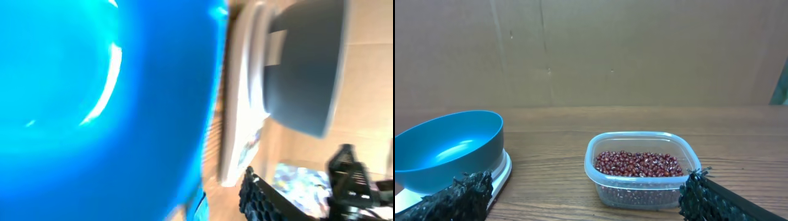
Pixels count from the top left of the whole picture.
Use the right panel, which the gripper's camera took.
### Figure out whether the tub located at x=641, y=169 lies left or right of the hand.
Right.

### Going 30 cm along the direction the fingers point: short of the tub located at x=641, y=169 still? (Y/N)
N.

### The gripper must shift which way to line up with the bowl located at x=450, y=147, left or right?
Left.

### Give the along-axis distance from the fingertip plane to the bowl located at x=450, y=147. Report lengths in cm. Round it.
23 cm.

